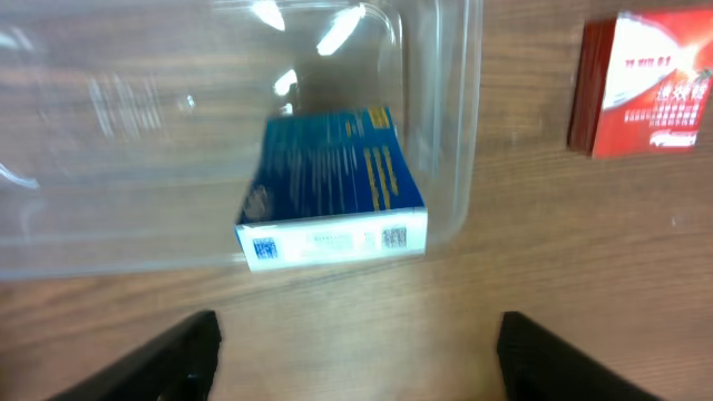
What's the approach distance from the fingertips to the red box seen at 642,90 (inches)? Round it.
Answer:
Something like 6 inches.
How far off is the container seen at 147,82 from the hand's fingertips (inches)? Round it.
Answer:
Around 9 inches to the container.
How far is the red box laterally from where the fingertips are (inches)? Round it.
Answer:
7 inches to the right, roughly.
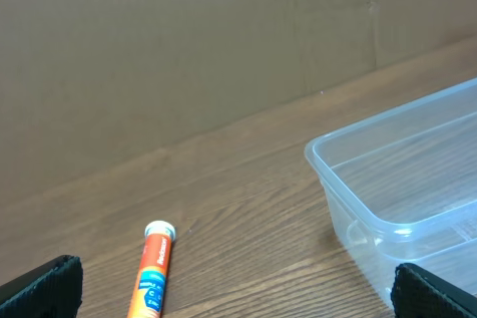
What's the approach distance from the fingertips to the container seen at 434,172 (inches)? Round it.
Answer:
Something like 9 inches.
How far is the container laterally from where the fingertips are (inches)? Round it.
Answer:
8 inches to the right, roughly.
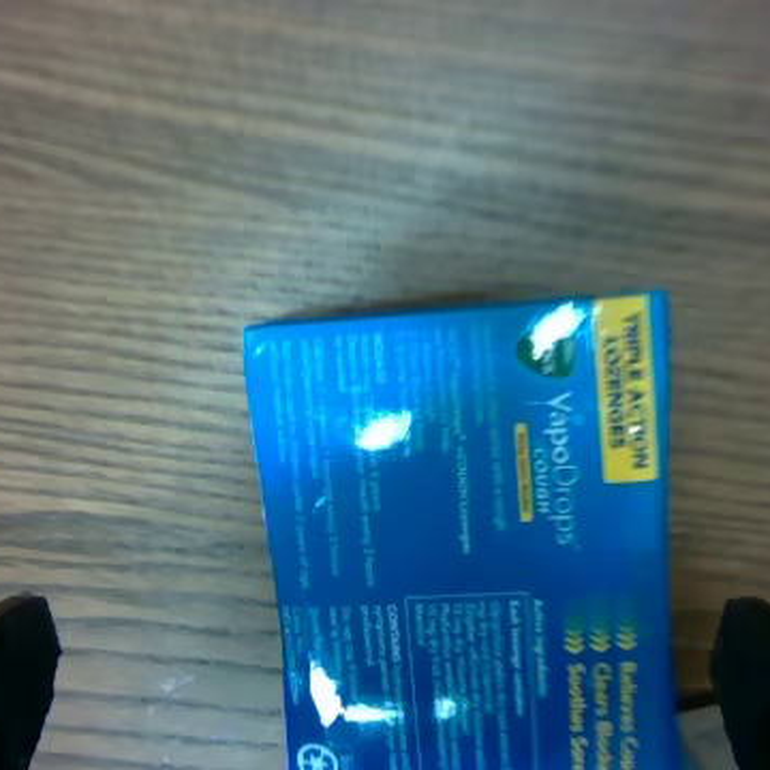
What's the approach distance from the fingertips to the box seen at 458,426 (inches)? Round it.
Answer:
Something like 2 inches.
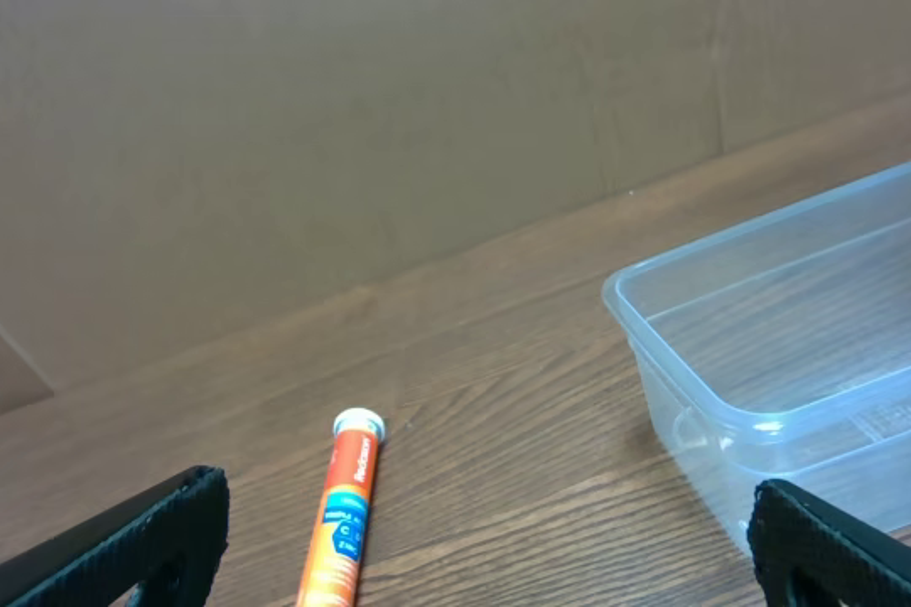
What's the approach distance from the fingertips to the container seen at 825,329 (inches)? Round it.
Answer:
Something like 9 inches.
